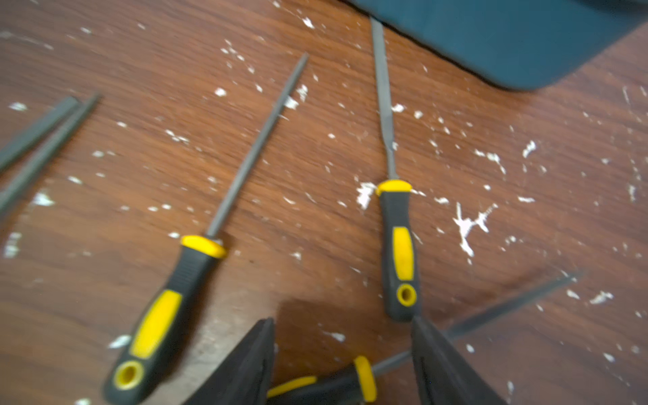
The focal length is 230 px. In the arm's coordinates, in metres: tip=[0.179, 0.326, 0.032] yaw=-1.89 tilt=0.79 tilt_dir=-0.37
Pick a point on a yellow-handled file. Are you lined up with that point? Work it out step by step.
Yellow-handled file: at (329, 384)
Where the gripper would land if it went straight down: (328, 327)
Offset right in the image: about 0.000 m
Offset up in the image: about -0.019 m
Image right, in the arm's axes = (cos(yaw), sin(yaw)) = (cos(-1.89), sin(-1.89)) = (-0.314, -0.949)
Image up, in the arm's axes = (-sin(yaw), cos(yaw)) = (0.949, -0.314)
Move = offset right * image right + offset up * image up = 0.000 * (-0.314, -0.949) + (-0.019) * (0.949, -0.314) = (-0.018, 0.006) m
New position = tip + move = (0.179, 0.326) + (-0.018, 0.006) = (0.161, 0.332) m
Distance to move = sqrt((-0.018)^2 + 0.006^2) = 0.019 m
Lined up (within 0.02 m)? 0.019 < 0.02, so yes
